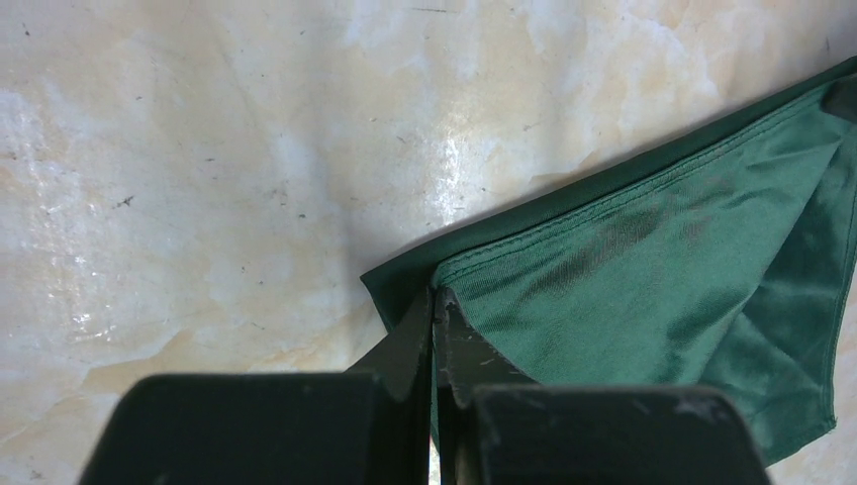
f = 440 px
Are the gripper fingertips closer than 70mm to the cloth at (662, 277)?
no
